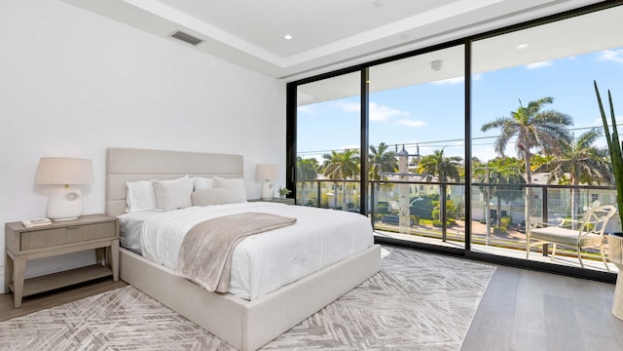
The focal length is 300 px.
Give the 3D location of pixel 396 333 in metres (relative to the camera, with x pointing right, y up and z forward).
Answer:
(0.59, -1.09, 2.07)

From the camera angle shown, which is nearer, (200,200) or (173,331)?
(173,331)

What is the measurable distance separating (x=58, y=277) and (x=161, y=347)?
1671 mm

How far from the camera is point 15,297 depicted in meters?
2.40

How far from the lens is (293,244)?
217 centimetres

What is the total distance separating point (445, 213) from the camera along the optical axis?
444 centimetres

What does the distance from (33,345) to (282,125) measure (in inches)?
174

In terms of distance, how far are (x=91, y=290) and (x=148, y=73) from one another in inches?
96.8

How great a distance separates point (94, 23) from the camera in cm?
322

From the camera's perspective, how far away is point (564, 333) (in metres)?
2.06

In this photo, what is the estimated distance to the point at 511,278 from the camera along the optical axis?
3.10 metres

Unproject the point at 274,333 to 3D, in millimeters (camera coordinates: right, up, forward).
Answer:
(-238, -1031, 1964)

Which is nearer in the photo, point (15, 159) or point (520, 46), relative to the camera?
point (15, 159)

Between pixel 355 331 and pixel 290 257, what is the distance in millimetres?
680

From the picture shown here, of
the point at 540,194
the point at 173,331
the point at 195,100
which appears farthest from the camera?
the point at 195,100

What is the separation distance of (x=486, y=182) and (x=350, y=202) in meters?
2.01

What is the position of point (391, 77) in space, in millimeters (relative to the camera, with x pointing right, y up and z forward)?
(1284, 1564, 4816)

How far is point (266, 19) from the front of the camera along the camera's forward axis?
366 cm

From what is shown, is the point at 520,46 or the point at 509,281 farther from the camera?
the point at 520,46

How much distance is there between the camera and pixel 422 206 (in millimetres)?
4695

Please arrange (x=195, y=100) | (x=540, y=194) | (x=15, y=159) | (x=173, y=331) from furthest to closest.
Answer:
(x=195, y=100) > (x=540, y=194) > (x=15, y=159) > (x=173, y=331)

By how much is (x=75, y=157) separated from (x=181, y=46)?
1.91 m

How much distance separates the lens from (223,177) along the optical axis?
443 cm
